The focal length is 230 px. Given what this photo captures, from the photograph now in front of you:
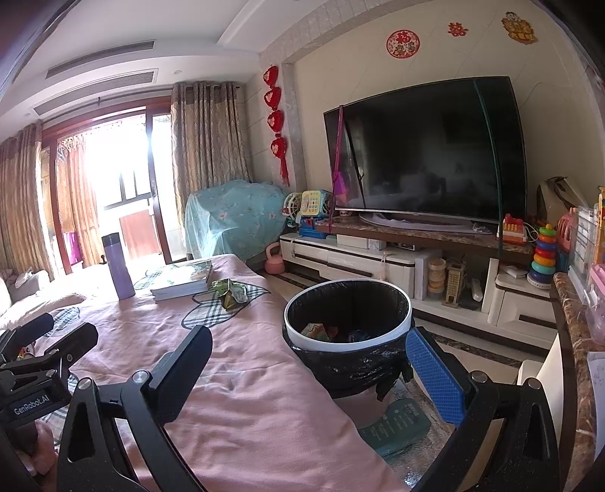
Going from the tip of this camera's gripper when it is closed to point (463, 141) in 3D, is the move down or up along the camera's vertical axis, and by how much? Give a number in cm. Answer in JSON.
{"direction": "up", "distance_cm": 59.1}

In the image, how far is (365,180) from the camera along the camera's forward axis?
4.462ft

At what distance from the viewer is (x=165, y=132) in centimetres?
205.8

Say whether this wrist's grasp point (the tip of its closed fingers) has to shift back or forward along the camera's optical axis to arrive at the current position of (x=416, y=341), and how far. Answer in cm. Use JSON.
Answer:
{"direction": "back", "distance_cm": 3.4}

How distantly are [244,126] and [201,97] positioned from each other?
0.693 m

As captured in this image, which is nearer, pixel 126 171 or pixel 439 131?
pixel 439 131

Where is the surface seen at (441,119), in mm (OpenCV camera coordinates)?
(660, -690, 852)

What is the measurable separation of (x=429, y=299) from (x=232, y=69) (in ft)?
9.501

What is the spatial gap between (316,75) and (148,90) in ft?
6.326

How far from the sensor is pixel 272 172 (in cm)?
230.7

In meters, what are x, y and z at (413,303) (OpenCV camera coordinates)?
(0.529, 0.220, 1.060)

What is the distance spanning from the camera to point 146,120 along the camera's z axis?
1.857 metres

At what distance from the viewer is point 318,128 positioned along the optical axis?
67.03 inches

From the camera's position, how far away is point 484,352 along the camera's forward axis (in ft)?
2.402

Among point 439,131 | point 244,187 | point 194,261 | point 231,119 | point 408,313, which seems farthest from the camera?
point 231,119

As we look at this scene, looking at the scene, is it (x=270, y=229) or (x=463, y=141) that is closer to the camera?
(x=463, y=141)

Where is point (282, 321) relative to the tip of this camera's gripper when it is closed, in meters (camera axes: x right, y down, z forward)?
(-0.044, 0.068, 0.256)

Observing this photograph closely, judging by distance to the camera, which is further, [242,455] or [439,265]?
[439,265]

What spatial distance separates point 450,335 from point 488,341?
19.9 centimetres

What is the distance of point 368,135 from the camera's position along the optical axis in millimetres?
1215

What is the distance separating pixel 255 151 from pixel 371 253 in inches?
82.44

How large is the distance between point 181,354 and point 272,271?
6.152 ft

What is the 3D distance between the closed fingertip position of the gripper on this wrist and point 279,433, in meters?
0.141

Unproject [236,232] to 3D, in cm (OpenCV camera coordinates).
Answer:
(-54.7, -21.1, 174.3)

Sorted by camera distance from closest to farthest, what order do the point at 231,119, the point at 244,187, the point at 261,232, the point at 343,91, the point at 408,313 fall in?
the point at 408,313, the point at 343,91, the point at 261,232, the point at 244,187, the point at 231,119

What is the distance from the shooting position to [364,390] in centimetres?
27.7

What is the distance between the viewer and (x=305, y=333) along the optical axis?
0.355 meters
